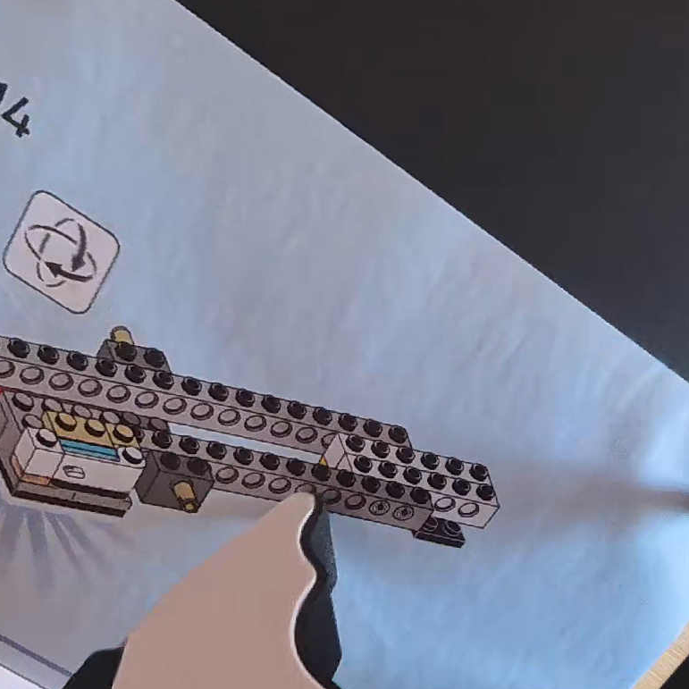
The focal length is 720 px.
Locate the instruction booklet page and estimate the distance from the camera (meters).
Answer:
[311, 426], 0.140 meters

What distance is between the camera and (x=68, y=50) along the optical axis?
0.488 feet

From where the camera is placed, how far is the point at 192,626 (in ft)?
0.309

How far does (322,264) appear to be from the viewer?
139 mm

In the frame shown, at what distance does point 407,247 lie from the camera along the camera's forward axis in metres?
0.135

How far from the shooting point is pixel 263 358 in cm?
14.2

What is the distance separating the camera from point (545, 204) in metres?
0.130
